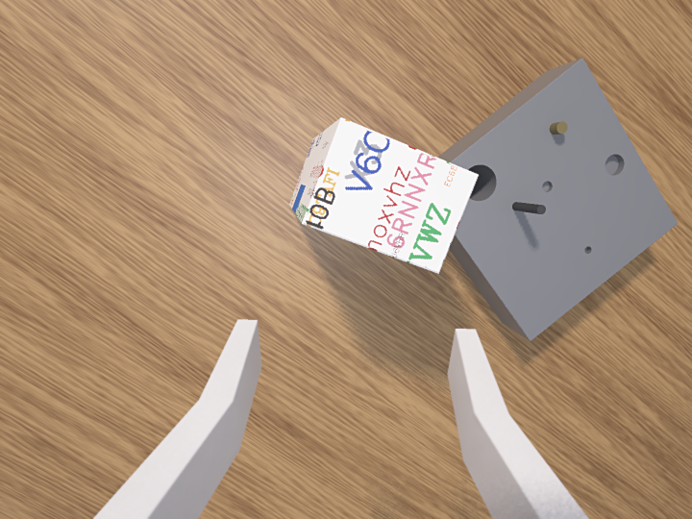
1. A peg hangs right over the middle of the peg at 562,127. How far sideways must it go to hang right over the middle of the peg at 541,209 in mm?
Approximately 54 mm.
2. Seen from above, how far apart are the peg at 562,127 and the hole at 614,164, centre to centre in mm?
Approximately 49 mm.
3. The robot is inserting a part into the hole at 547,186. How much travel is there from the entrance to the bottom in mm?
Approximately 4 mm.
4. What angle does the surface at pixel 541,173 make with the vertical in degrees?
Approximately 90°.
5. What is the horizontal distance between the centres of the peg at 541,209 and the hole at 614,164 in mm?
Approximately 72 mm.
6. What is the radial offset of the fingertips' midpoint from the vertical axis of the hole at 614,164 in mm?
Approximately 208 mm.
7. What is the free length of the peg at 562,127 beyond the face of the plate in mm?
Approximately 8 mm.
